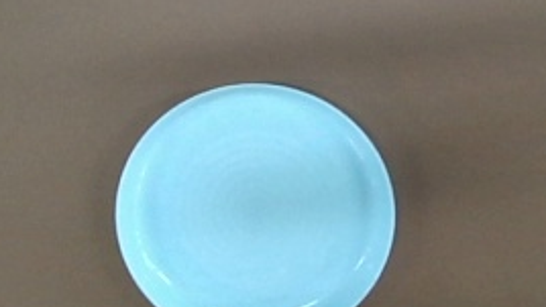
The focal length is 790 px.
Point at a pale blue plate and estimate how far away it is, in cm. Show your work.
Location: (255, 212)
Edges: (115, 215), (396, 215)
Apparent span = 396 - 115 = 281 px
Real span ~ 19.0 cm
Depth = focal length * real span / apparent span = 790 * 19.0 / 281 = 53.4 cm
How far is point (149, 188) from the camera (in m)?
0.53
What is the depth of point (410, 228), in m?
0.55
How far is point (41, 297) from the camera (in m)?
0.55
